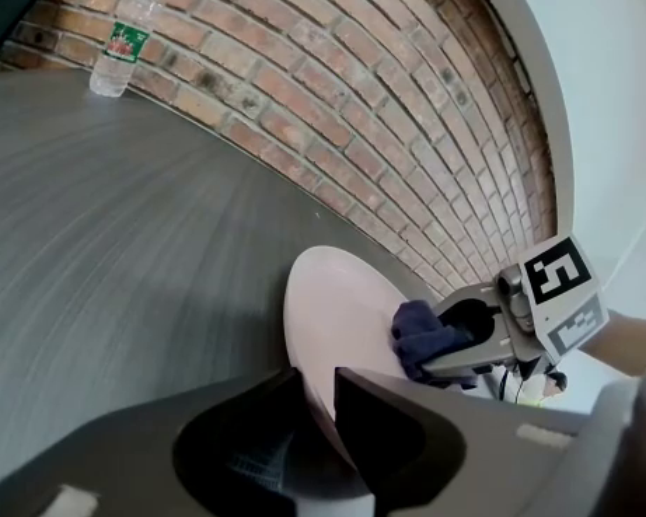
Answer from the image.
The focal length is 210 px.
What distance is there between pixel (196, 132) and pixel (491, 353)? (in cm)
About 53.0 centimeters

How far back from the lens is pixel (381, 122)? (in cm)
About 42.8 centimeters

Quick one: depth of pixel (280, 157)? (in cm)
About 43.6 centimeters

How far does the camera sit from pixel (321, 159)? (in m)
About 0.457 meters

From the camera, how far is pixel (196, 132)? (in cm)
About 32.2 centimeters

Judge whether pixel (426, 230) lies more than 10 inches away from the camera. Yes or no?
Yes

